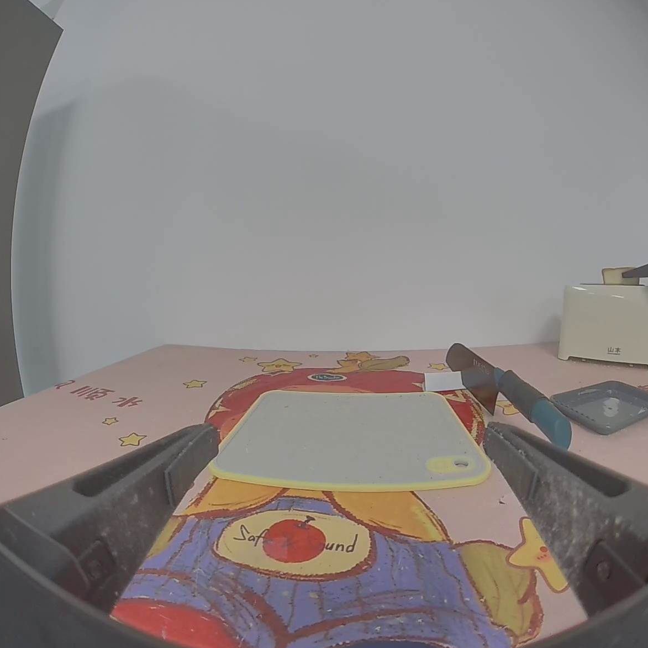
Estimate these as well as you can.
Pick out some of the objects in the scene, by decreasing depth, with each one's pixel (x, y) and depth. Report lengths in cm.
- knife with teal handle: [485, 380]; 33.1 cm
- white cutting board: [293, 440]; 27.7 cm

